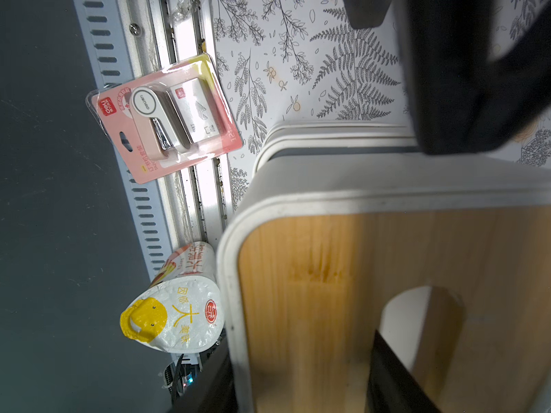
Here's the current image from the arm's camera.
Is the point at column 76, row 115 farther from the camera than the point at column 250, row 241, or is it the other way around? Tell me briefly. Answer: I'd go with the point at column 76, row 115.
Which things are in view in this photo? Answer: In view are a stapler in its packaging, a cup with a white and yellow top, a white container with a wooden panel, metal rails, a fern-patterned surface and black gripper parts.
How far is the point at column 104, row 286 from where the picture was taken in centimeters? Tell me briefly. Answer: Its depth is about 36.1 cm.
Need depth of the light wood lid near column 324, row 271 from the camera. I need it in centimeters. Tell me briefly. Answer: Around 6.4 cm.
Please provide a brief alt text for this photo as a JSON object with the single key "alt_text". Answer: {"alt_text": "A wrist-camera view of a wood-topped white container, with packaged goods beside it on a surface."}
The point at column 29, row 61 is how far from the camera in centimeters? Tell me briefly. Answer: Somewhere near 26.9 cm.
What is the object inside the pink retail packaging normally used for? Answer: It is normally used for fastening sheets of paper together.
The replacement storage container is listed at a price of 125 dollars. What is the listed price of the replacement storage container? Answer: The listed price is 125 dollars.
